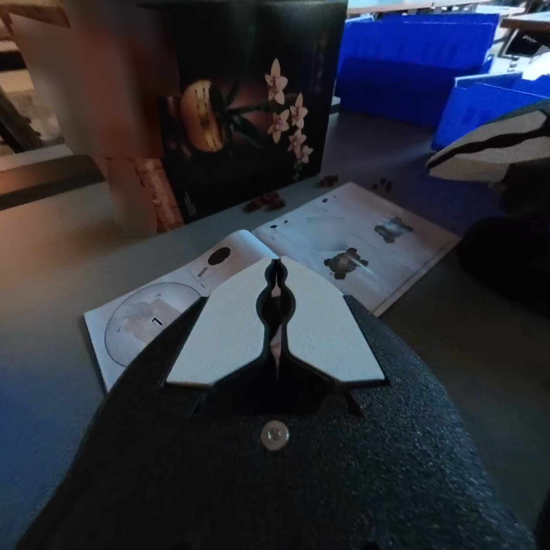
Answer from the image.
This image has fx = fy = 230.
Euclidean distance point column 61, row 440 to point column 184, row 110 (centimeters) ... 28.7
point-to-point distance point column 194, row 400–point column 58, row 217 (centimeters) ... 38.7
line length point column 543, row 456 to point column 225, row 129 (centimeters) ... 38.3
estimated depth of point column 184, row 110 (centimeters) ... 22.3
